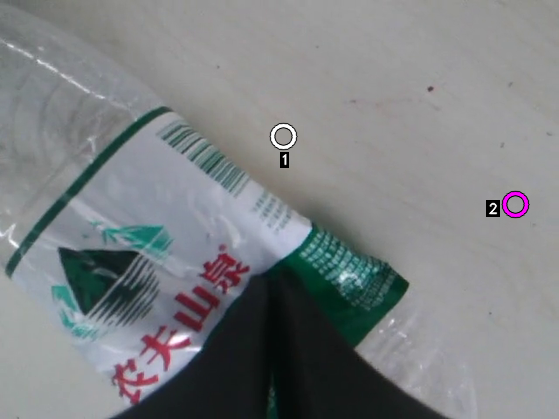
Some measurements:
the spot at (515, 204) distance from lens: 4.3 inches.
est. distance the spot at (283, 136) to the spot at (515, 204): 2.4 inches.
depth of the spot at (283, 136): 4.7 inches.
